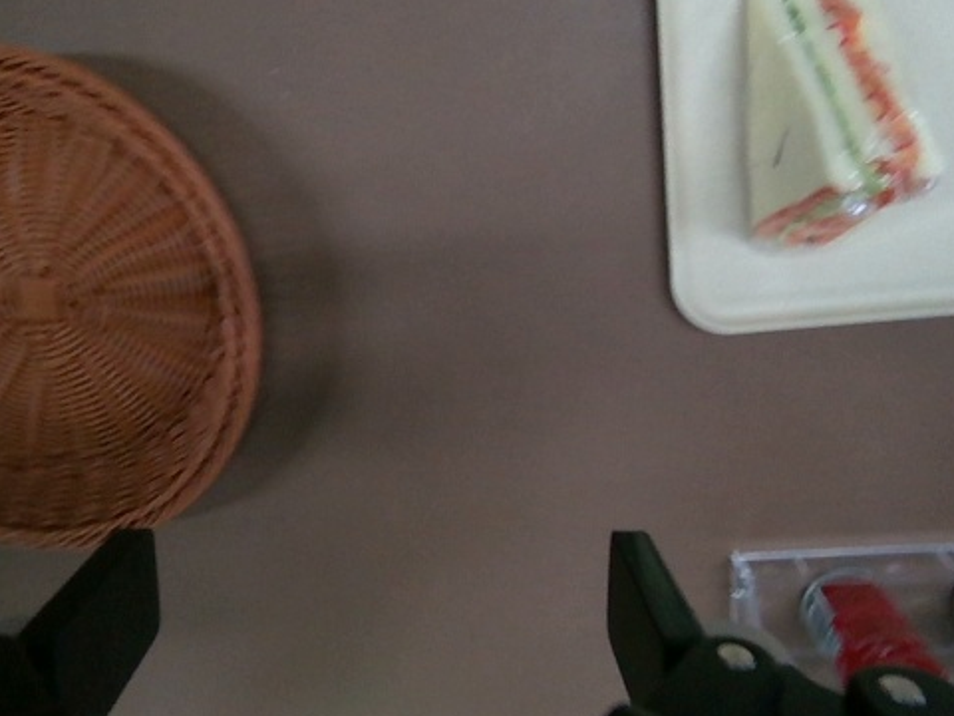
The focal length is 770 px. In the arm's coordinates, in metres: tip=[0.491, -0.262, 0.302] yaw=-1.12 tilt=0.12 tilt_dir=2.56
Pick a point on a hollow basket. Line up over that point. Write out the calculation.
Hollow basket: pixel (14, 291)
Spot straight below the gripper: (473, 268)
Offset right in the picture ≈ -0.276 m
Offset up in the picture ≈ -0.013 m
Picture right, in the arm's axes = (cos(yaw), sin(yaw)) = (cos(-1.12), sin(-1.12)) = (0.436, -0.900)
Picture up, in the arm's axes = (-sin(yaw), cos(yaw)) = (0.900, 0.436)
Move = offset right * picture right + offset up * picture up = -0.276 * (0.436, -0.900) + (-0.013) * (0.900, 0.436) = (-0.132, 0.243) m
Goal = tip + move = (0.491, -0.262) + (-0.132, 0.243) = (0.359, -0.019) m
Distance to move = sqrt((-0.132)^2 + 0.243^2) = 0.277 m
Lined up before moving (within 0.02 m)? 0.277 >= 0.02, so no
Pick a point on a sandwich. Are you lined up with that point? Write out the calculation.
Sandwich: pixel (829, 94)
Spot straight below the gripper: (473, 268)
Offset right in the picture ≈ 0.171 m
Offset up in the picture ≈ 0.096 m
Picture right, in the arm's axes = (cos(yaw), sin(yaw)) = (cos(-1.12), sin(-1.12)) = (0.436, -0.900)
Picture up, in the arm's axes = (-sin(yaw), cos(yaw)) = (0.900, 0.436)
Move = offset right * picture right + offset up * picture up = 0.171 * (0.436, -0.900) + 0.096 * (0.900, 0.436) = (0.161, -0.112) m
Goal = tip + move = (0.491, -0.262) + (0.161, -0.112) = (0.652, -0.374) m
Distance to move = sqrt(0.161^2 + (-0.112)^2) = 0.196 m
Lined up (within 0.02 m)? 0.196 >= 0.02, so no
